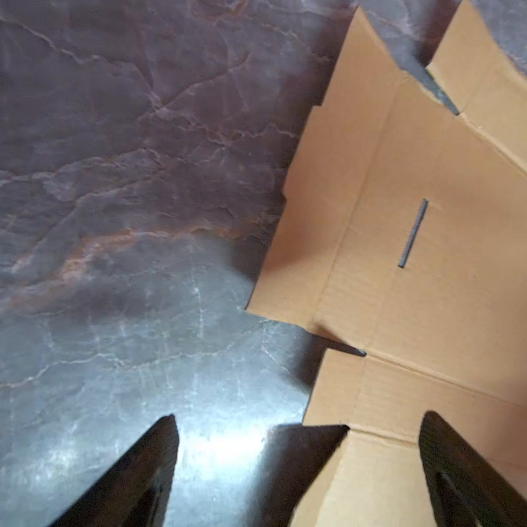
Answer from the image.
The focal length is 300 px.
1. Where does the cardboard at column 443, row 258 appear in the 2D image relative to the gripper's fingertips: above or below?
above
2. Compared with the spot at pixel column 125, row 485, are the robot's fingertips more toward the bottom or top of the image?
top
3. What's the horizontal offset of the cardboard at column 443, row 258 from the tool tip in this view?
right: 92 millimetres
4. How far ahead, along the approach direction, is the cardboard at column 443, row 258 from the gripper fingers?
around 102 millimetres
